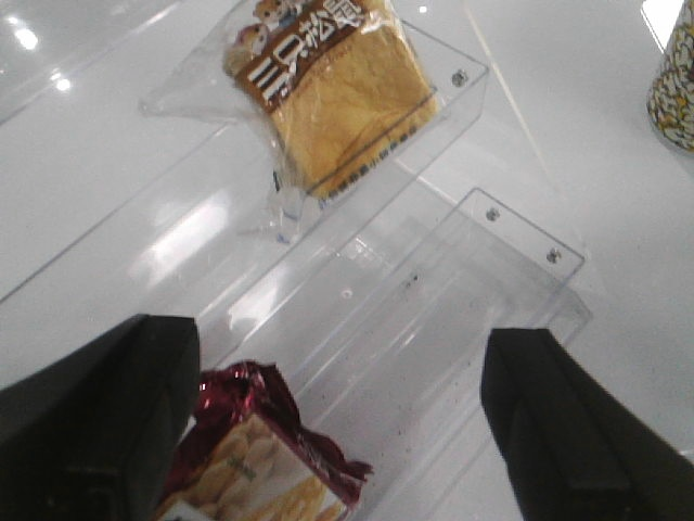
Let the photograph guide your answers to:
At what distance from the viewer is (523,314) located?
1.082 feet

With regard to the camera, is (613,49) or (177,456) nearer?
(177,456)

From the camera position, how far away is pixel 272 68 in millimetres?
205

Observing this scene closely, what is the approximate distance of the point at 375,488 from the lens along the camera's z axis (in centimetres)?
29.0

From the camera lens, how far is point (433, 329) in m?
0.331

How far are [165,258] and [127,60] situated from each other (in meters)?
0.224

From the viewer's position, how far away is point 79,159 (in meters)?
0.434

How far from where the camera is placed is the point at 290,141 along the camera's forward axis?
8.71 inches

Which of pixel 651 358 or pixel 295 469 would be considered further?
pixel 651 358

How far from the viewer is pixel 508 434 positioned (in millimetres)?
94

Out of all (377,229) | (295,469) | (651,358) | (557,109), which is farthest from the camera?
(557,109)

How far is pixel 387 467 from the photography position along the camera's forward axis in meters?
0.294

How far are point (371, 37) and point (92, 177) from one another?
290 millimetres

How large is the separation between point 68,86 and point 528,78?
0.399m

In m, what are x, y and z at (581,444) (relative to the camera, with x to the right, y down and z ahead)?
(0.033, 0.029, 0.076)

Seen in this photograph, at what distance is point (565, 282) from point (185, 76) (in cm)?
25.2

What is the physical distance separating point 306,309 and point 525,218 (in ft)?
0.520

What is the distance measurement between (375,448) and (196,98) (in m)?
0.208

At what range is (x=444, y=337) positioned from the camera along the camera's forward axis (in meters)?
0.328

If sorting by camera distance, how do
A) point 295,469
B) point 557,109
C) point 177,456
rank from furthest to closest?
point 557,109
point 295,469
point 177,456

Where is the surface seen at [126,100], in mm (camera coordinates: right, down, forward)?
(-192, -118, 463)

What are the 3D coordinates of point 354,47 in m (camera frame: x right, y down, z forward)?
(0.003, -0.079, 0.222)

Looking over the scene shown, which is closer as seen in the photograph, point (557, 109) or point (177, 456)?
point (177, 456)
